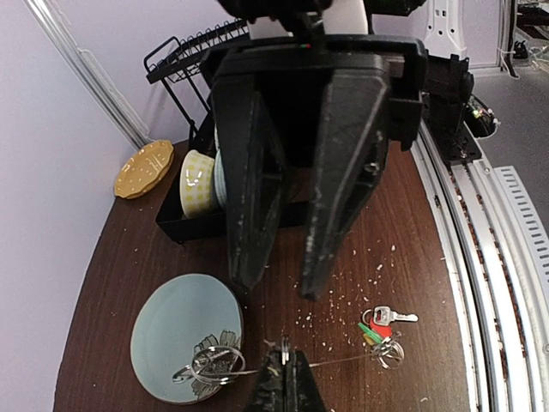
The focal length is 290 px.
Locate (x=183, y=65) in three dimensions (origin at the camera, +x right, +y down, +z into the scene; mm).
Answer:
(-163, -242, 409)

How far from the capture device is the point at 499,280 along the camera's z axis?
283mm

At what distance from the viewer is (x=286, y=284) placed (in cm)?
38.4

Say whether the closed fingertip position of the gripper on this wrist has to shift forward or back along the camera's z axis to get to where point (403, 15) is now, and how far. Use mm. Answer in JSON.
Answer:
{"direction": "forward", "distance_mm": 69}

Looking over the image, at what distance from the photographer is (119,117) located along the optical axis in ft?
2.302

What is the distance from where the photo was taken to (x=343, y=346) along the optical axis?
31.1 cm

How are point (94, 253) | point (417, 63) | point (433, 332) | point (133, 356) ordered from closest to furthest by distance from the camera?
point (417, 63) → point (433, 332) → point (133, 356) → point (94, 253)

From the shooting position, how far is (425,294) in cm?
31.2

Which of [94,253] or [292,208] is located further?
[94,253]

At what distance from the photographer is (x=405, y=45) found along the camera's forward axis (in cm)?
9.4

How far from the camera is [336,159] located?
0.088 metres

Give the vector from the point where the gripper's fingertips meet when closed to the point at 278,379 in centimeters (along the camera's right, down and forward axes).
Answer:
(-0.2, -0.6, -2.1)

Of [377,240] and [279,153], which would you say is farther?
[377,240]

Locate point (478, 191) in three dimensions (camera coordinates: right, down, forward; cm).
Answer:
(29.3, -3.4, 36.5)

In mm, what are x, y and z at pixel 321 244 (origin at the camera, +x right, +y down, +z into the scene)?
(12, 9, 87)

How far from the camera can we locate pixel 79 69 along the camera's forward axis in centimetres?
56.1

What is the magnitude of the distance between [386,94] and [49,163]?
0.693 m

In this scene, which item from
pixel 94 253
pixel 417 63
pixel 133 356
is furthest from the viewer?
pixel 94 253

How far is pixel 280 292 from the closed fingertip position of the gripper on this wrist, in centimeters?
29.2

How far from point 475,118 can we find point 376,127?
19.72 inches

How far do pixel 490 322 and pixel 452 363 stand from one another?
0.067m

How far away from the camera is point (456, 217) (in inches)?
14.03

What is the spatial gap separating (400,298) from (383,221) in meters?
0.115

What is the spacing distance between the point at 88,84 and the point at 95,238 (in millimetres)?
410

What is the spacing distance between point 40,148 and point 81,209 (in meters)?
0.177

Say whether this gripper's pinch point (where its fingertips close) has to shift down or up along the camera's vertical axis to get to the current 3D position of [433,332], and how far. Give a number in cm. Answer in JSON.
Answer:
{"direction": "down", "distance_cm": 8.4}

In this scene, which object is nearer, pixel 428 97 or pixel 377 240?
pixel 377 240
